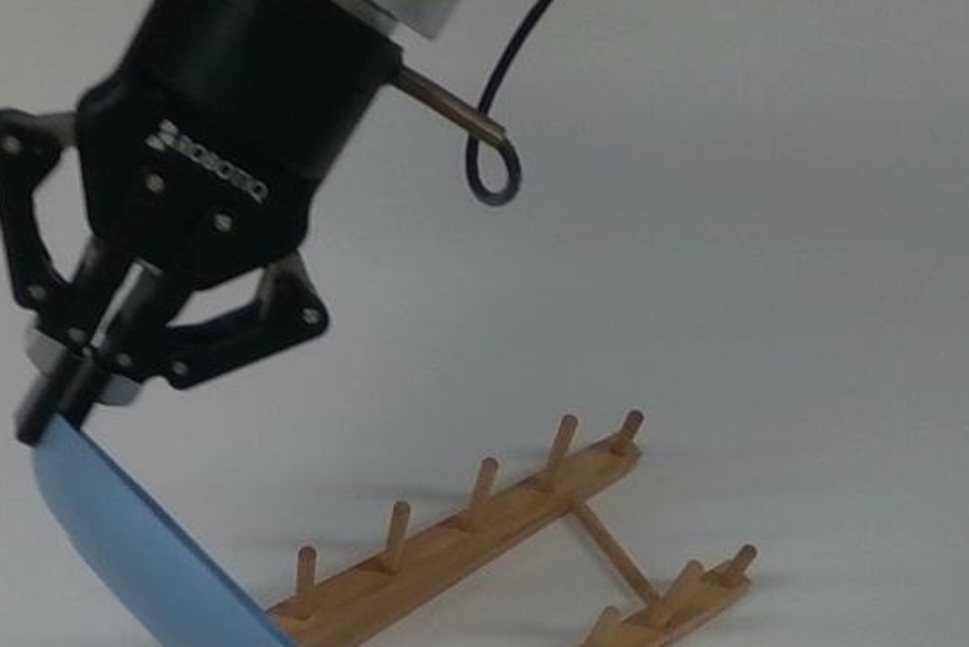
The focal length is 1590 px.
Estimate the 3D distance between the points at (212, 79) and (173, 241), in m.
0.060
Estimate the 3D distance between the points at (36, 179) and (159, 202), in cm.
3.9
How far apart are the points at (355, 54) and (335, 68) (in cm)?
0.8
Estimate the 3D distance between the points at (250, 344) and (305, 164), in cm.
6.8
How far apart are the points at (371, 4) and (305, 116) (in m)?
0.039
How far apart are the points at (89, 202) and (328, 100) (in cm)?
8.4
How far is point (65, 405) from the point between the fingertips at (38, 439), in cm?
1.5
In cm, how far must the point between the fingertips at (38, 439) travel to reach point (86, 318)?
5.1
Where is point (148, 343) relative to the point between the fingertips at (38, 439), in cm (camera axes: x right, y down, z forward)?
4.0, -3.1, -2.1
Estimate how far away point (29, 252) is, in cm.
50.5
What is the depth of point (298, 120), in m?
0.478
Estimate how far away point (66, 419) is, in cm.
53.5
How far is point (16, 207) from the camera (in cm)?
49.8
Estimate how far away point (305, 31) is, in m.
0.466
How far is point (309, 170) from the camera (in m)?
0.493
